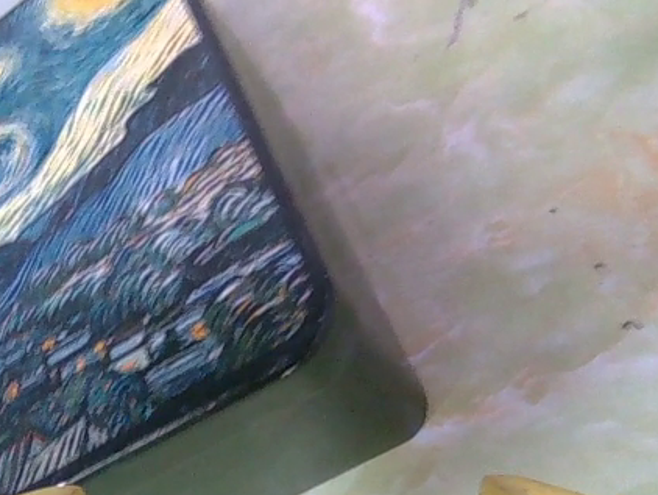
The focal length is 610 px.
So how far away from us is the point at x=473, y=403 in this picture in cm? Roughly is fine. 18 cm.
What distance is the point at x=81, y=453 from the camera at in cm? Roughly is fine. 12 cm.
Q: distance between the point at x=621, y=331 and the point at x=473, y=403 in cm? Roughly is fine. 4 cm.
